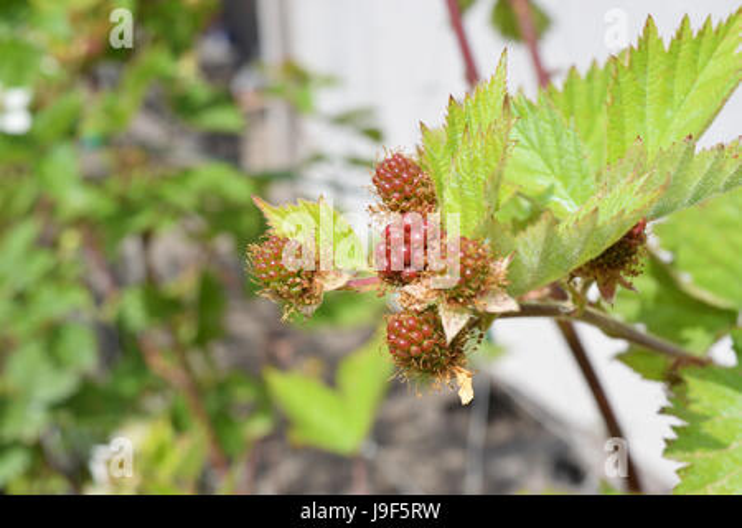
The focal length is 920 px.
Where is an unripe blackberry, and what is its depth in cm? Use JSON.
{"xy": [422, 345], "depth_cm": 16.6}
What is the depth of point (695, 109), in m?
0.187
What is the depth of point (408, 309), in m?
0.169
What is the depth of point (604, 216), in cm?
16.7
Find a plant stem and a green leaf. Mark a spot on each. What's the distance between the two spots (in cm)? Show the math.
Plant stem: pixel (607, 329), depth: about 19.5 cm
Green leaf: pixel (470, 152), depth: about 16.4 cm
Offset across the image: about 4.7 cm
Depth offset = 19.5 - 16.4 = 3.1 cm
Total distance = sqrt(offset across the image^2 + depth offset^2) = sqrt(4.7^2 + 3.1^2) = 5.6 cm
